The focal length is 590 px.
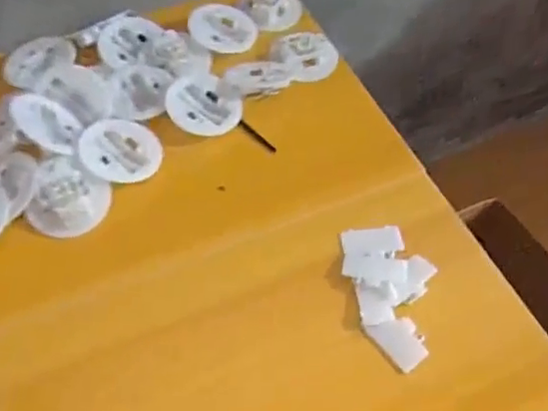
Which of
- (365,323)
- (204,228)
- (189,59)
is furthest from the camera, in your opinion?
(189,59)

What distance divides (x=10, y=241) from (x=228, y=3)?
1.104 ft

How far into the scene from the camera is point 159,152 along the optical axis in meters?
0.503

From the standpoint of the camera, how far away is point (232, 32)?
577 millimetres

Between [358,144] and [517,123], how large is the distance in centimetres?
88.5

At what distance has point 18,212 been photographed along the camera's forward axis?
0.456 m

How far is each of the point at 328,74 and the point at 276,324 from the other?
25.1 centimetres

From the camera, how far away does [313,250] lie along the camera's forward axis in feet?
1.511

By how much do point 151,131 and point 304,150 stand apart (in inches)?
5.29

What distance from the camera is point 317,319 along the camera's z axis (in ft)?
1.406

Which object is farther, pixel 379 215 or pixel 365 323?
pixel 379 215

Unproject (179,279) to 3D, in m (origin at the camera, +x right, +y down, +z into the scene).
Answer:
(-0.073, 0.057, 0.452)

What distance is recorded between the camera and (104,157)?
0.486 metres

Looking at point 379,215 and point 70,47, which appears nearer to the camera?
point 379,215

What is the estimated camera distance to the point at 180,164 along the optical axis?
1.645 ft

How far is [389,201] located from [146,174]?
0.205 metres

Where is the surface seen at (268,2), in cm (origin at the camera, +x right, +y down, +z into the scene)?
(-0.6, -20.9, 60.6)

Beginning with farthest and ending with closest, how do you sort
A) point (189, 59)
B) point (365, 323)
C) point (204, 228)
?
point (189, 59) → point (204, 228) → point (365, 323)

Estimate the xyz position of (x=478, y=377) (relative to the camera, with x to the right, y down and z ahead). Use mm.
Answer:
(142, 120, 408)

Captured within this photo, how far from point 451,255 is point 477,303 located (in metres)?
0.041

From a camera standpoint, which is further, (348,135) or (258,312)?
(348,135)

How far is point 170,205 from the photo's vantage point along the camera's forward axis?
483 millimetres

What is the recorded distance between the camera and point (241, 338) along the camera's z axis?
0.423m
